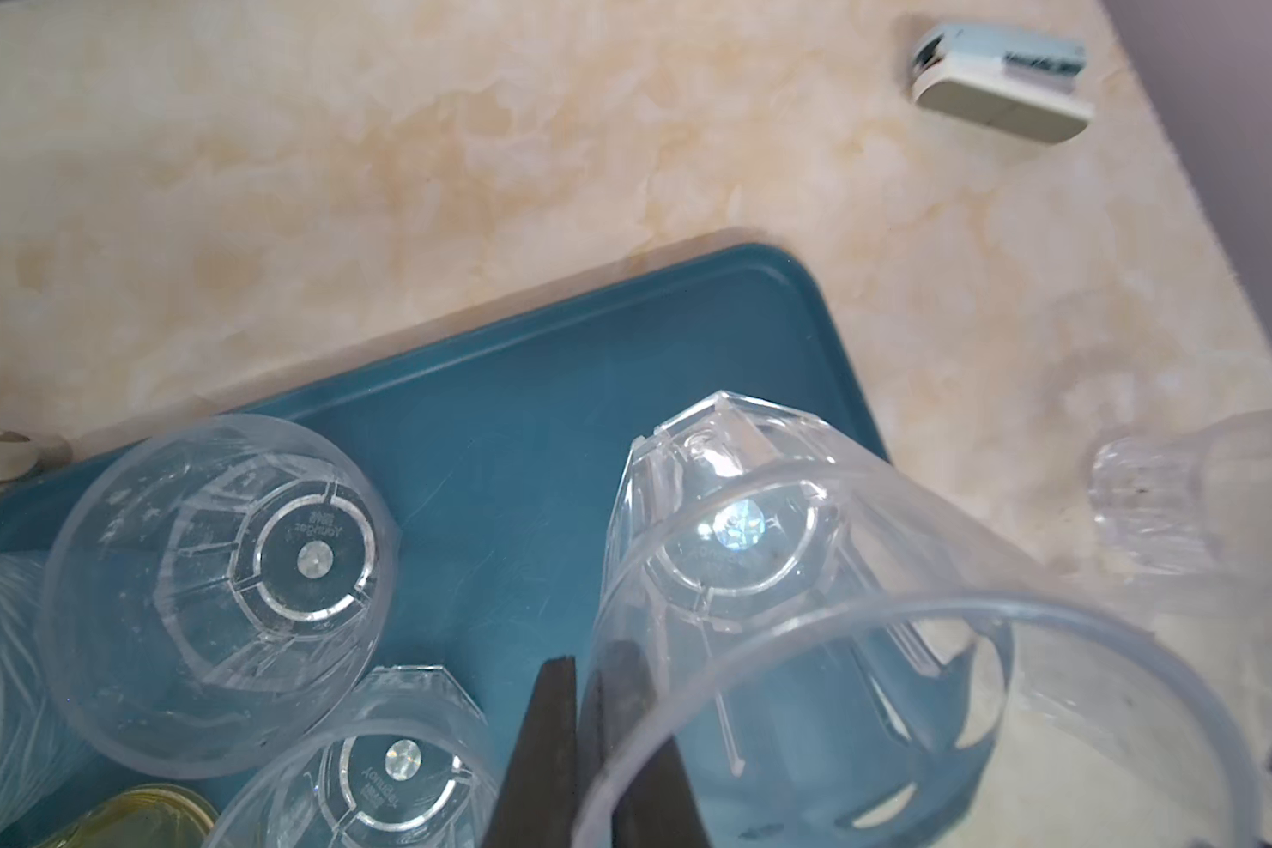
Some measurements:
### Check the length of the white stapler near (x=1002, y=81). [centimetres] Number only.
9.6

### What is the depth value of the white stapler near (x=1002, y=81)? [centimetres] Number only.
32.4

